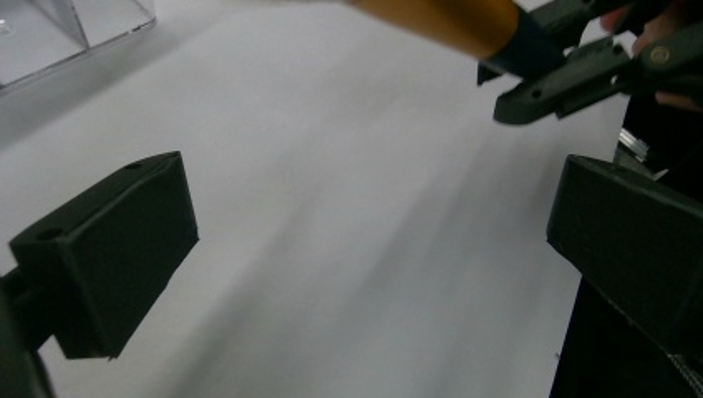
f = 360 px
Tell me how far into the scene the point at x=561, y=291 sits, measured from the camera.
23.0 cm
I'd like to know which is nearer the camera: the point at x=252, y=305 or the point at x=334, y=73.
the point at x=252, y=305
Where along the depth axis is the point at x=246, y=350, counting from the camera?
15.5 cm
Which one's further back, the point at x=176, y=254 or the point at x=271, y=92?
the point at x=271, y=92
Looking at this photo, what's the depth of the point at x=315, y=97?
22.4 cm
